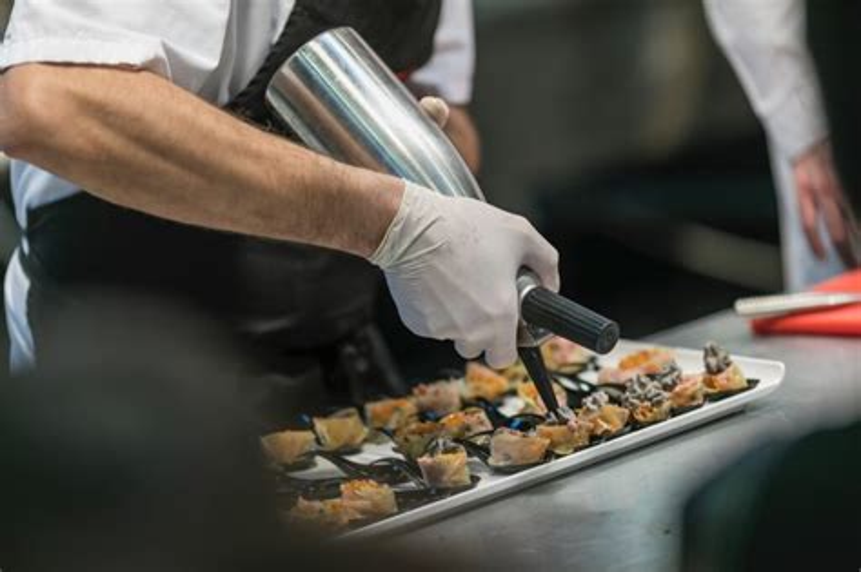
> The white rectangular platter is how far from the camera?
1.8 m
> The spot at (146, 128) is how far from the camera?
1.8 m
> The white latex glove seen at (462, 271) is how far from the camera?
1.8 m
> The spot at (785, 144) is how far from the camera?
2.7 m
